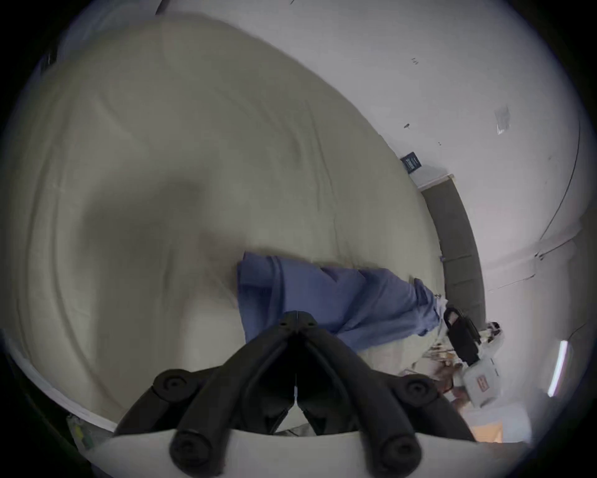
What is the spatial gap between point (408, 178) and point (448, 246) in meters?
0.529

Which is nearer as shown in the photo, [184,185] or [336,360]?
[336,360]

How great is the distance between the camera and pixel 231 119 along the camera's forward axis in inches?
7.72

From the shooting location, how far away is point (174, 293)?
114mm

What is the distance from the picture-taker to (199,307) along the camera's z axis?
124mm

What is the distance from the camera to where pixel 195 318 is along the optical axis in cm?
11.8

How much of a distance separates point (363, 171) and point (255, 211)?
352mm

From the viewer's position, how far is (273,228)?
0.635 ft

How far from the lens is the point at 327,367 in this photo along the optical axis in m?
0.060

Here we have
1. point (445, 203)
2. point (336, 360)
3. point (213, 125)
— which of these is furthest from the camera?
point (445, 203)

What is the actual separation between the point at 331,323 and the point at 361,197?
0.871 ft

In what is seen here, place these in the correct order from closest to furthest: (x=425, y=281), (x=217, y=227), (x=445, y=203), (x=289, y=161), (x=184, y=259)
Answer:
1. (x=184, y=259)
2. (x=217, y=227)
3. (x=289, y=161)
4. (x=425, y=281)
5. (x=445, y=203)

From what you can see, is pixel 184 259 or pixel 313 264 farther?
pixel 313 264

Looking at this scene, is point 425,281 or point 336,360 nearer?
point 336,360

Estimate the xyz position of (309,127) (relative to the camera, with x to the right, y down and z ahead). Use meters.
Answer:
(0.021, -0.229, 0.314)

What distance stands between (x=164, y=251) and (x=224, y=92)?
262 mm

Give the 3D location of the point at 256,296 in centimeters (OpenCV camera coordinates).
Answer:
(-3.8, 5.1, 15.2)

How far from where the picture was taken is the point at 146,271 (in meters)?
0.103

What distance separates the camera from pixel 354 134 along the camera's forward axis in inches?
19.47

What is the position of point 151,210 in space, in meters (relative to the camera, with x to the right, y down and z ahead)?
(-0.127, -0.025, 0.116)

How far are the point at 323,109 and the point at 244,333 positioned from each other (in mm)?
543

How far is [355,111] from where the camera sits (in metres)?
0.689

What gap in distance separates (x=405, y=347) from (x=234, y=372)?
0.524 m
